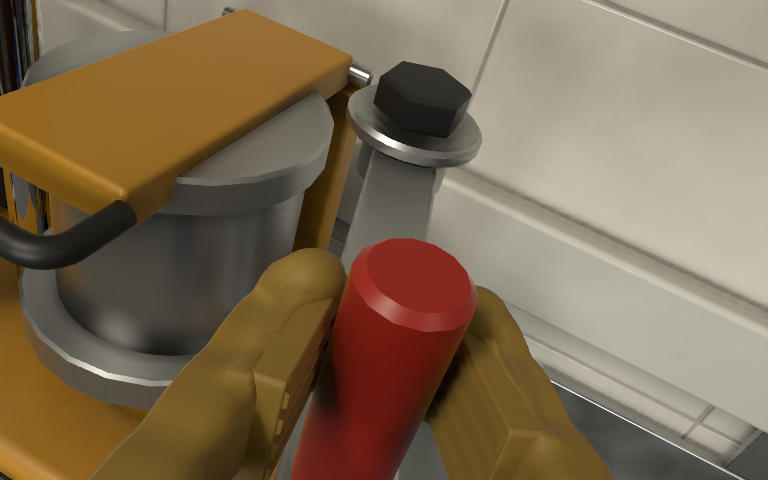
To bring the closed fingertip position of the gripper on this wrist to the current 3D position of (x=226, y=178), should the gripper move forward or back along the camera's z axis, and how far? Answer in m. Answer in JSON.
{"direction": "forward", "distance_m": 0.140}

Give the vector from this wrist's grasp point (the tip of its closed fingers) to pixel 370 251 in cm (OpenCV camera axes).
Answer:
(-0.2, -1.7, -2.8)

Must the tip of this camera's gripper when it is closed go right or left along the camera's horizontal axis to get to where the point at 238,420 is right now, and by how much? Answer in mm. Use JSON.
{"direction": "left", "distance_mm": 20}

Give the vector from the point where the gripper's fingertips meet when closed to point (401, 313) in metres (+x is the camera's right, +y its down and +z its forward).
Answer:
(0.003, -0.007, -0.037)

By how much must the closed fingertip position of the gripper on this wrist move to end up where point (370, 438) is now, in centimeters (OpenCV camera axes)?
(-0.2, 1.7, -1.9)

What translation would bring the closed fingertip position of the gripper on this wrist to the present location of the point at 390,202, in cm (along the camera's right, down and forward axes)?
(0.3, -3.2, 10.1)

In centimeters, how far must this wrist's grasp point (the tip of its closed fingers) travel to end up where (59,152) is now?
17.5

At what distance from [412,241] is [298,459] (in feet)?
0.182

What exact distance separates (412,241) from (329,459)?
0.046 meters

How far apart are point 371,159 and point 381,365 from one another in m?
0.161

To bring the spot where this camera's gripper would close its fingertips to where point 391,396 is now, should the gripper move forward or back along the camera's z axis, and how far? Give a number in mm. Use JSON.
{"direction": "back", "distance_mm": 27}

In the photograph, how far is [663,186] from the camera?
49.5 cm

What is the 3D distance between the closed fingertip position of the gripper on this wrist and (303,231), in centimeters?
33.6

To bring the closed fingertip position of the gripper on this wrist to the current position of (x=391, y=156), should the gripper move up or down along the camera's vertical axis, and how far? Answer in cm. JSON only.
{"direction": "up", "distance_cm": 5.2}

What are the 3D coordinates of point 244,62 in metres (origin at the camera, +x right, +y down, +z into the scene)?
(-0.075, -0.095, 0.344)

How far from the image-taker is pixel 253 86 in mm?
326

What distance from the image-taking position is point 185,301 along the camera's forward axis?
1.056 feet

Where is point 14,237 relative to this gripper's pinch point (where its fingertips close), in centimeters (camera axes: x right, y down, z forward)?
(-12.3, -1.9, 7.9)

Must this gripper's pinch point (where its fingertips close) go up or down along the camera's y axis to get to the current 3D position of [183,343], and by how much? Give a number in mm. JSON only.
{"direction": "down", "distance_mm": 37}

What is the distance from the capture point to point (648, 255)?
0.528 metres
